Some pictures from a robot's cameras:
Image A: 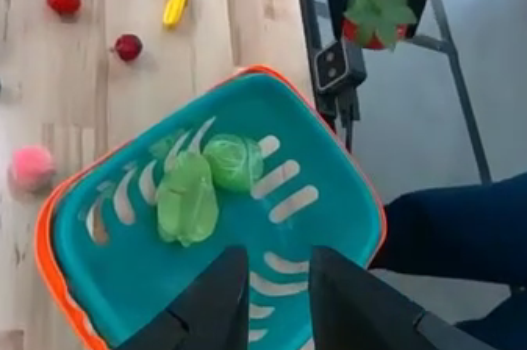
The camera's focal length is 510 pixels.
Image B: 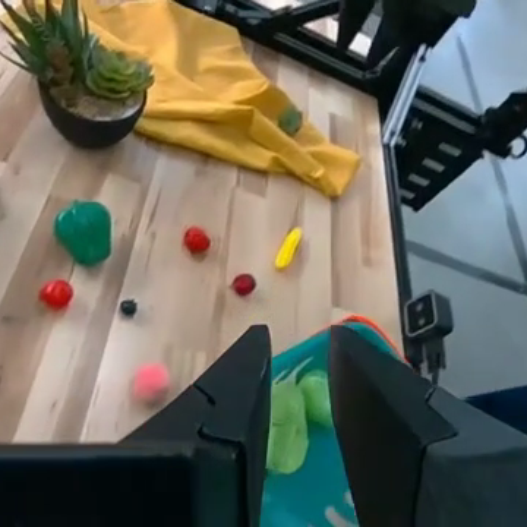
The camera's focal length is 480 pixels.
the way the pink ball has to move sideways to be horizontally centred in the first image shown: right.
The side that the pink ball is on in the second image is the left.
